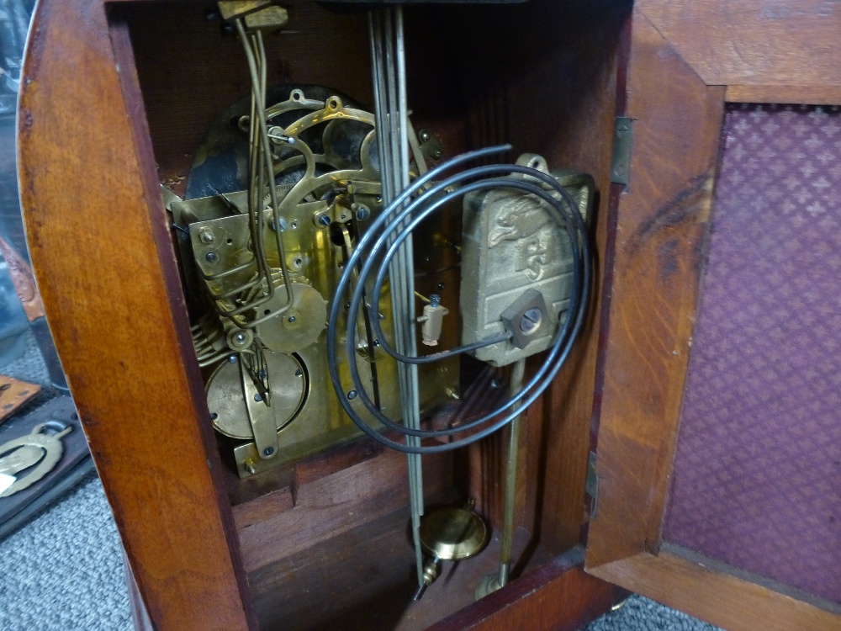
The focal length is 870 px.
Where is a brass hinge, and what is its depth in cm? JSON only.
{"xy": [621, 151], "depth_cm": 40.1}
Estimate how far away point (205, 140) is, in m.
0.455
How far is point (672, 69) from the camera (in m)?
0.373
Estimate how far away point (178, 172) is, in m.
0.455
